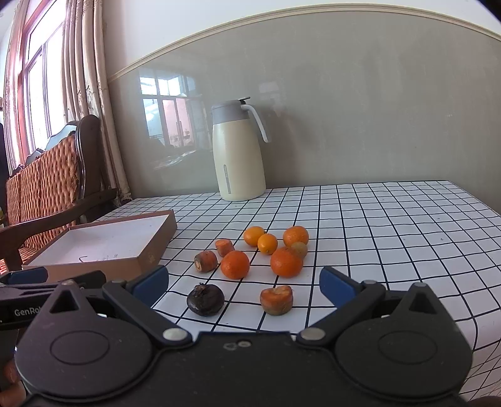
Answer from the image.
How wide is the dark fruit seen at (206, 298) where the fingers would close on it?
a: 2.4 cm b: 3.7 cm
b
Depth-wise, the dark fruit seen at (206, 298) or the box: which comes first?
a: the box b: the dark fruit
b
